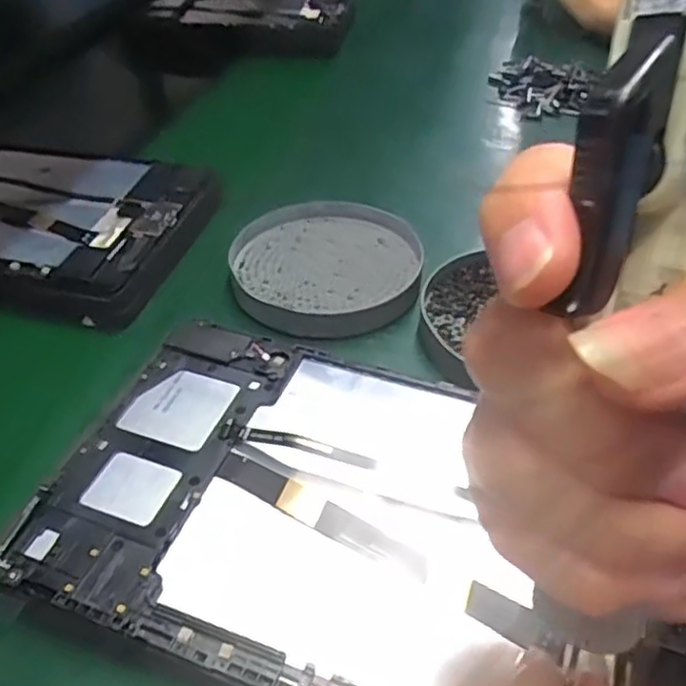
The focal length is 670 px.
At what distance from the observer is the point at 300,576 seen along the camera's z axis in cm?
24.3

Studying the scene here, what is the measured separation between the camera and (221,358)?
324 millimetres

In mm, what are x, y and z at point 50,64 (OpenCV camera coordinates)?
(-628, -599, 1439)

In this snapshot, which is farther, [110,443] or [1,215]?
[1,215]

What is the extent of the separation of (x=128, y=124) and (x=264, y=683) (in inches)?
61.29

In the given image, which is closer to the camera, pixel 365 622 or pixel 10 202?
pixel 365 622

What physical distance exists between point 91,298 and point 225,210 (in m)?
0.12

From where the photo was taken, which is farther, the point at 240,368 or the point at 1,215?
the point at 1,215

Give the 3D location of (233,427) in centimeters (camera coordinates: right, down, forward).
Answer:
(-4.7, 3.6, 28.9)

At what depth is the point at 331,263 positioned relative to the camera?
41.4cm

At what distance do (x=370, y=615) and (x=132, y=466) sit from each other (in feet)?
0.38

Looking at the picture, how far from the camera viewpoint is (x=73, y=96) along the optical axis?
1493mm

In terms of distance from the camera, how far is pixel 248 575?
0.797ft

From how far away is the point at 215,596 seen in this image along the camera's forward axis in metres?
0.24

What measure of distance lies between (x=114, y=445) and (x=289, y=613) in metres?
0.11

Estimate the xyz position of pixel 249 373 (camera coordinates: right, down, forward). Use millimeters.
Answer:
(-45, 15, 318)

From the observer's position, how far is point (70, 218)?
0.44 meters

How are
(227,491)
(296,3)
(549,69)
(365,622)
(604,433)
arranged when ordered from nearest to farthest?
(604,433)
(365,622)
(227,491)
(549,69)
(296,3)

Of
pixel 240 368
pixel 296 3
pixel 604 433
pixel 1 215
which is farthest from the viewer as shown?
pixel 296 3

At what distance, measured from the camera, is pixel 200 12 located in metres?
0.79

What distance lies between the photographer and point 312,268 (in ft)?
1.34

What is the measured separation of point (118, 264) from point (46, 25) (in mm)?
1269

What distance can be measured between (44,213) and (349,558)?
32.3 cm
